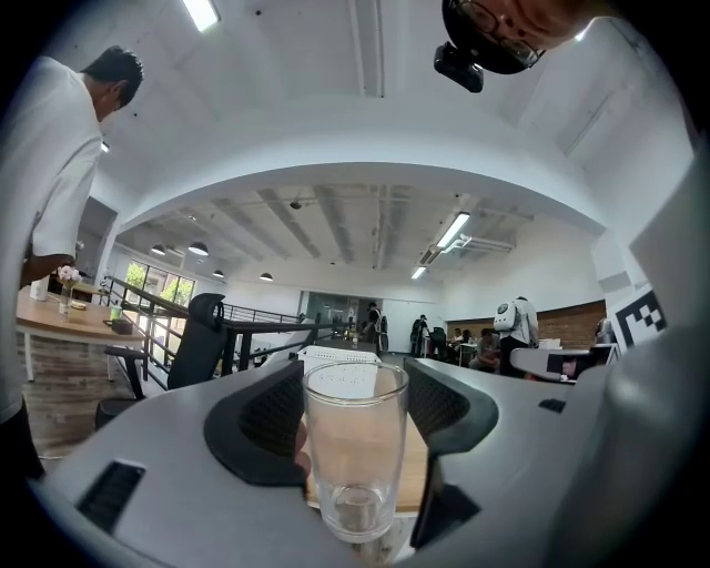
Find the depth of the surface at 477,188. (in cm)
It's about 101.5 cm away.
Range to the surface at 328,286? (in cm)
It's 672.2 cm away.
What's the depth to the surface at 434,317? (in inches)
Estimated at 241.7 in.
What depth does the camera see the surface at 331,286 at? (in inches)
Looks like 264.5 in.
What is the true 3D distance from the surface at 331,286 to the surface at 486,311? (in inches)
That's roughly 209.7 in.
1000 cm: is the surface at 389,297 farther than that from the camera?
No.
